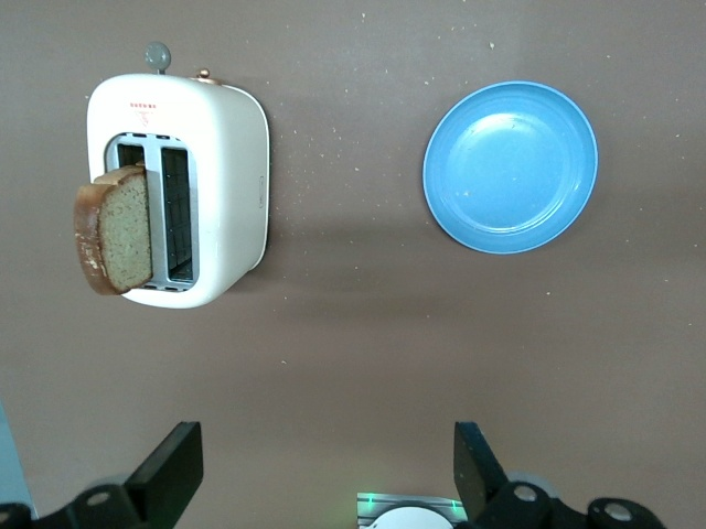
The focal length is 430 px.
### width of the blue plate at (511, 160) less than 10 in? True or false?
true

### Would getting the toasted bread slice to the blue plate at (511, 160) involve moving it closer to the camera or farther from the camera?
farther

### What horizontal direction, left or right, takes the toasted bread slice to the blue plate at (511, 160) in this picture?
right

